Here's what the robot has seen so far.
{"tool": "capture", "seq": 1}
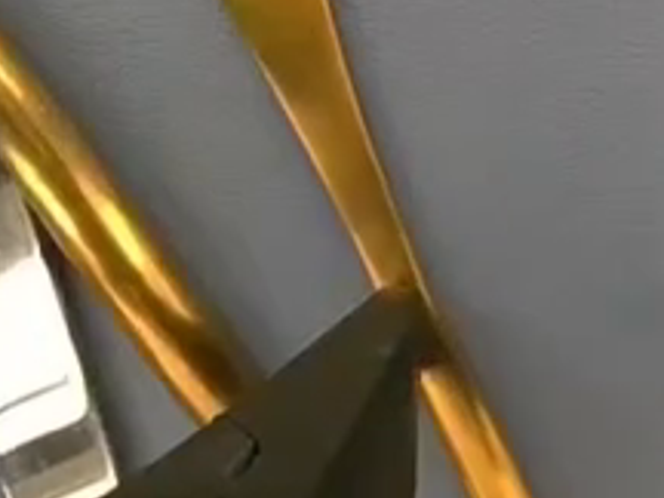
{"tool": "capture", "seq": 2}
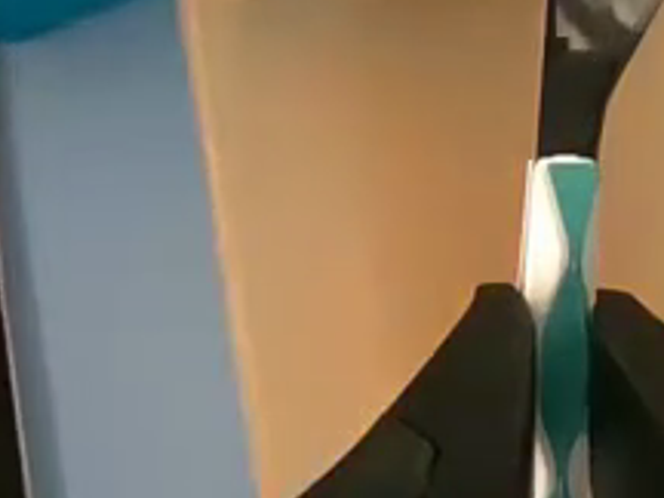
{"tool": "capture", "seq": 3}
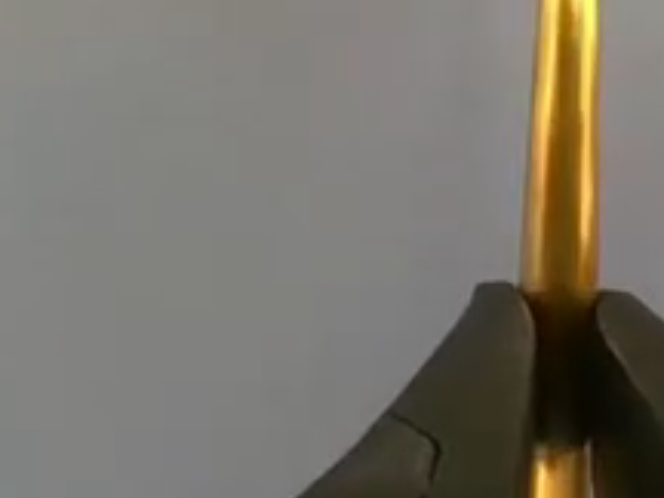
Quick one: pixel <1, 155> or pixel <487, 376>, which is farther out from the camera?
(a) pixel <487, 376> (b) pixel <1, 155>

(b) pixel <1, 155>

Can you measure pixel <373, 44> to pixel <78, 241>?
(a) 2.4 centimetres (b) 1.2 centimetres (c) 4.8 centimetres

(c) 4.8 centimetres

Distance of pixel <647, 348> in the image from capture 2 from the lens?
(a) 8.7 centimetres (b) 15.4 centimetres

(a) 8.7 centimetres

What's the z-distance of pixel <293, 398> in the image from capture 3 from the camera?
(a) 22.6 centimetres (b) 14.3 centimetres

(b) 14.3 centimetres

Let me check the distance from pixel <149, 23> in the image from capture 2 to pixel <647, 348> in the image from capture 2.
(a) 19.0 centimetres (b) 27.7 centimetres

(b) 27.7 centimetres

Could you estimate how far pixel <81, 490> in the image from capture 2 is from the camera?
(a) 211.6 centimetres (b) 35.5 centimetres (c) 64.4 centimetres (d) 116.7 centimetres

(b) 35.5 centimetres

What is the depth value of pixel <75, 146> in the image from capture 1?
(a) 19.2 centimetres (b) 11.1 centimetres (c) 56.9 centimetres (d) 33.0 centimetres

(b) 11.1 centimetres

